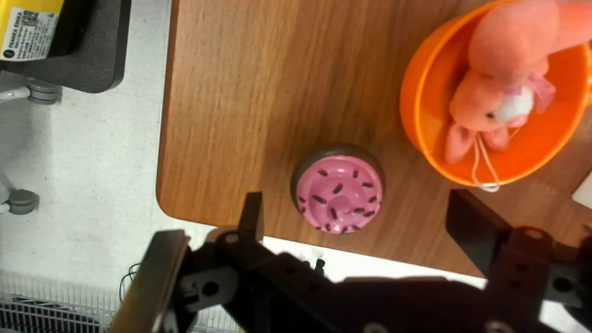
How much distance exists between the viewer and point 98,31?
22.3cm

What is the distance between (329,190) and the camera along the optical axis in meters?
0.161

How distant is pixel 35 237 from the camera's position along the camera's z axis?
3.534 ft

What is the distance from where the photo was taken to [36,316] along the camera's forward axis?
3.777 feet

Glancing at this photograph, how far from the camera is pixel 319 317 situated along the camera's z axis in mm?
74

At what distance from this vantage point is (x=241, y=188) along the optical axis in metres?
0.209

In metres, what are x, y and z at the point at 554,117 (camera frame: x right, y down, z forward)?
(0.131, -0.025, 0.171)

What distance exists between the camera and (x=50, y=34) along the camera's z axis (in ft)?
0.657

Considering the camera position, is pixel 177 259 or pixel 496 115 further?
pixel 496 115

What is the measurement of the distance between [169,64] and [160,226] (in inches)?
38.35

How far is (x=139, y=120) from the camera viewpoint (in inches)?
36.72

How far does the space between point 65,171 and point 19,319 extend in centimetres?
60.1

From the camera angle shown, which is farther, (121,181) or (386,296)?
(121,181)

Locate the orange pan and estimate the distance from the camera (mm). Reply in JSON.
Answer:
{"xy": [411, 99], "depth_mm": 159}

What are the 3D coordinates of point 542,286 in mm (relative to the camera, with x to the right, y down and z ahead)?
(62, 30, 85)

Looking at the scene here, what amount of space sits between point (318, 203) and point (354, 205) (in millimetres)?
17

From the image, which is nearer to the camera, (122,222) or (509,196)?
(509,196)

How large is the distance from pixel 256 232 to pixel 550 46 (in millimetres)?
138
